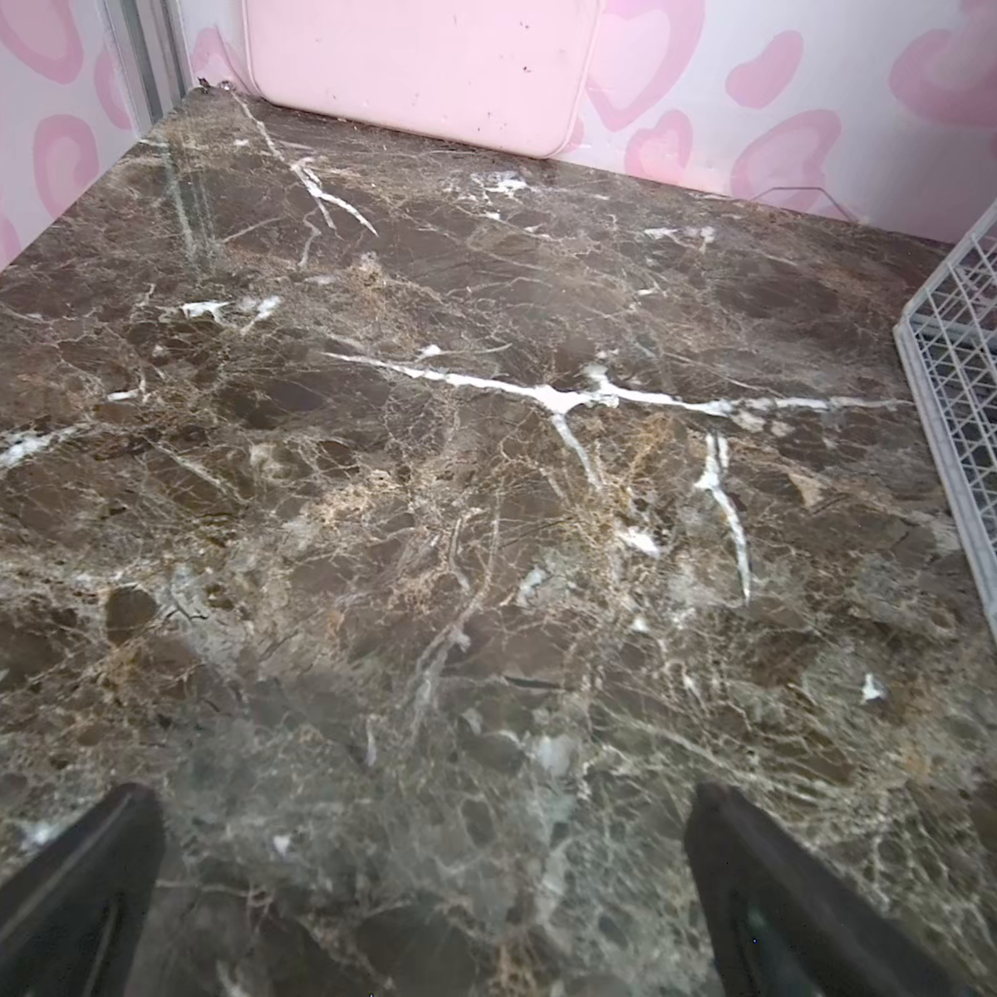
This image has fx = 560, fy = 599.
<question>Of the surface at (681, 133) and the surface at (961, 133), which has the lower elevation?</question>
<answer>It's the surface at (681, 133).</answer>
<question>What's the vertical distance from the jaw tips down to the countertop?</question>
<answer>The tips are 0.06 m up.</answer>
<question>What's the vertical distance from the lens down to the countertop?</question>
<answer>The camera is at 0.17 m.</answer>
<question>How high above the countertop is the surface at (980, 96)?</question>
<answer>Its height is 0.06 m.</answer>
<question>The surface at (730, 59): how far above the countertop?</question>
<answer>Its height is 0.06 m.</answer>
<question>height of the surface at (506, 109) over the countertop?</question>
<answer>Its height is 0.02 m.</answer>
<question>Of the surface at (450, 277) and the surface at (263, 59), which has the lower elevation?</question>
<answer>It's the surface at (450, 277).</answer>
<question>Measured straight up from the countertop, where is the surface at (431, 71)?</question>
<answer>Its height is 0.03 m.</answer>
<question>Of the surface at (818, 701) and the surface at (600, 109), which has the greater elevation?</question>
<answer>The surface at (600, 109) is higher.</answer>
